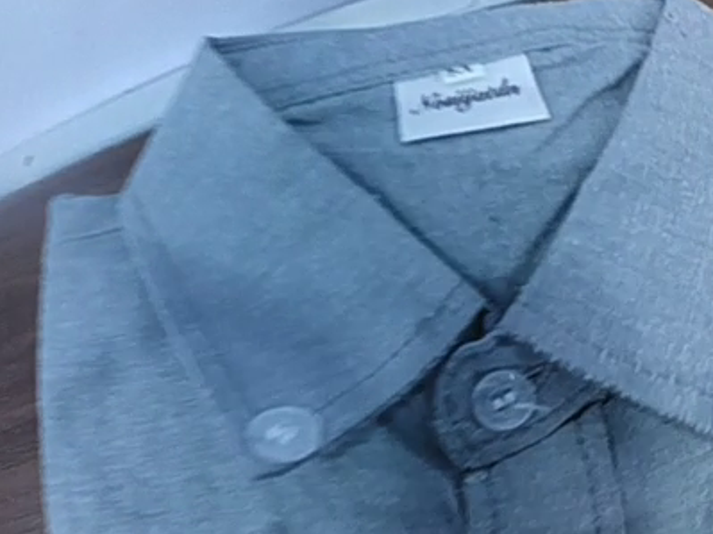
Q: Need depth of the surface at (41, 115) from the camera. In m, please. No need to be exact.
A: 0.21 m
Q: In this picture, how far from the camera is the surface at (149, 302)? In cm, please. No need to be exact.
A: 13 cm
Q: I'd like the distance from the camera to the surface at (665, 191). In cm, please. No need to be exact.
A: 11 cm
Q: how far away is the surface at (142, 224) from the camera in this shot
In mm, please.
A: 137 mm
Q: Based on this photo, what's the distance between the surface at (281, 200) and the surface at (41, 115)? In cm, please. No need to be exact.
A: 15 cm
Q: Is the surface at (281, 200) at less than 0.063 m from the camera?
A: No
